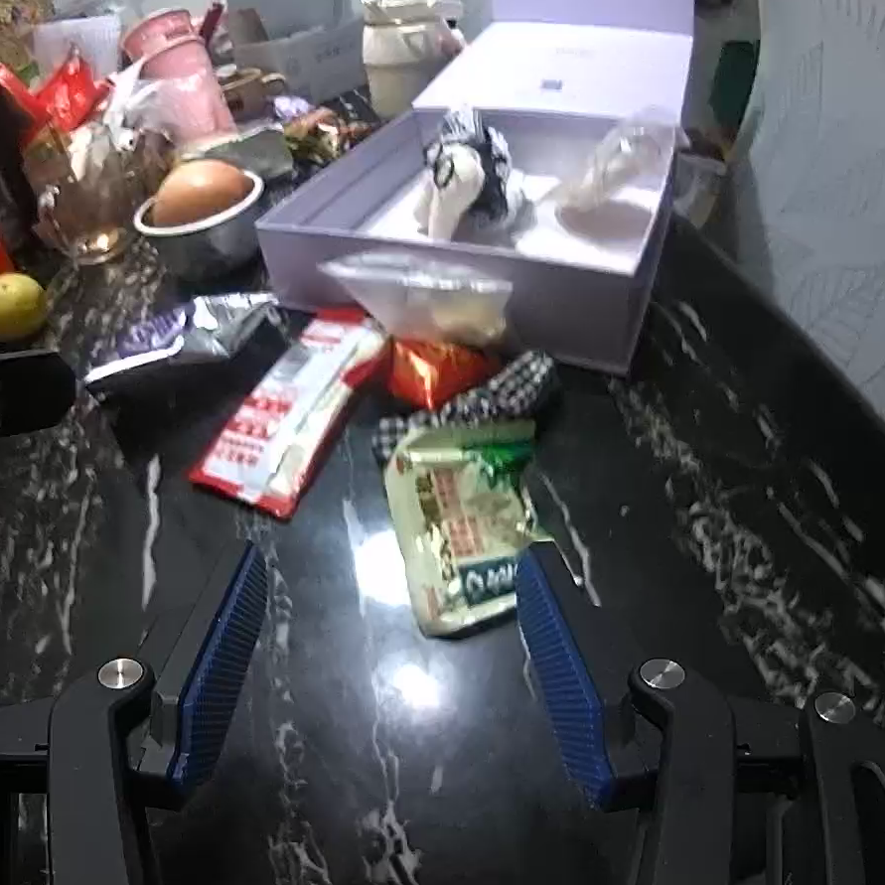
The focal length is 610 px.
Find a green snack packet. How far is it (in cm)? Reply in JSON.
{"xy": [455, 496], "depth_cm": 23.1}
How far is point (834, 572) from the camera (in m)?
0.191
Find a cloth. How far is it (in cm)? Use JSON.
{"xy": [527, 383], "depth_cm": 27.2}
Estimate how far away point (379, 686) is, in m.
0.200
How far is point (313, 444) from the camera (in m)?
0.283
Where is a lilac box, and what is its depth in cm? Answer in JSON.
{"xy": [571, 57], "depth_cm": 49.3}
